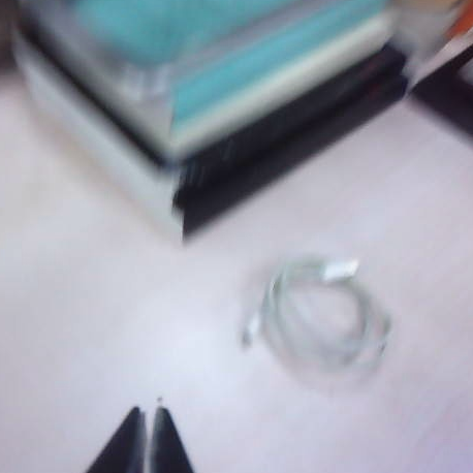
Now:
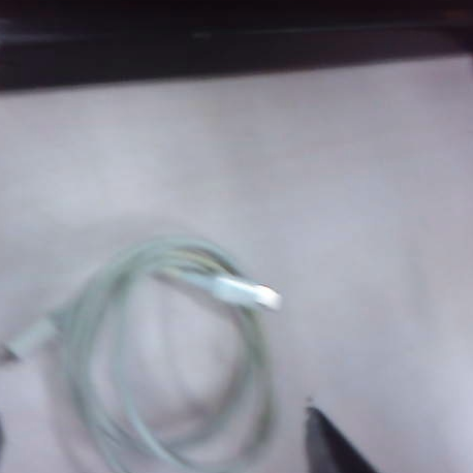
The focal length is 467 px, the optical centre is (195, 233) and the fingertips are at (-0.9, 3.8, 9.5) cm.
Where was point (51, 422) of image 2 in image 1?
[280, 367]
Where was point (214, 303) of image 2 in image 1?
[327, 282]
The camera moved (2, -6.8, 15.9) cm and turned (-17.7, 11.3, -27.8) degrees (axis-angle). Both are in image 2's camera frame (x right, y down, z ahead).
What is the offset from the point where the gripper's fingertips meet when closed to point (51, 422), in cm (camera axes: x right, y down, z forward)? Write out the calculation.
Same point in image 1: (280, 367)
Lens distortion: small
With the camera's turn undone = (280, 367) rotated by (17.7, -11.3, 27.8) degrees = (153, 225)
Parallax in y = 225 - 422 = -197 px
Pixels from centre = 225 - 233 = -8 px
Depth = (focal length × move down - pixels from centre × move ahead) / parallax = (467 × (-6.8) - (-8) × 15.9) / (-197) = (-3175.6 - (-127.2)) / (-197) = -3048.4 / (-197) = 15.5 cm
Right of the camera = (x - centre x) × depth / focal length = (51 - 195) × 15.5 / 467 = -4.8 cm
Down from the camera = (y - centre y) × depth / focal length = (422 - 233) × 15.5 / 467 = 6.3 cm
Offset = (right, down, depth) - fingertips = (-4.8, 6.3, 15.5) - (-0.9, 3.8, 9.5) = (-3.9, 2.5, 6.0) cm
If I closed now, would that point be between the fingertips? no
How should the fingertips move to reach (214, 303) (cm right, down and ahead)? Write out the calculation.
Same point in image 1: (327, 282)
Lens distortion: small
With the camera's turn undone = (327, 282) rotated by (17.7, -11.3, 27.8) degrees = (232, 175)
Parallax in y = 175 - 303 = -128 px
Pixels from centre = 175 - 233 = -58 px
Depth = (focal length × move down - pixels from centre × move ahead) / parallax = (467 × (-6.8) - (-58) × 15.9) / (-128) = (-3175.6 - (-922.2)) / (-128) = -2253.4 / (-128) = 17.6 cm
Right of the camera = (x - centre x) × depth / focal length = (214 - 195) × 17.6 / 467 = 0.7 cm
Down from the camera = (y - centre y) × depth / focal length = (303 - 233) × 17.6 / 467 = 2.6 cm
Offset = (right, down, depth) - fingertips = (0.7, 2.6, 17.6) - (-0.9, 3.8, 9.5) = (1.6, -1.2, 8.1) cm
If I closed now, would that point be between the fingertips? no
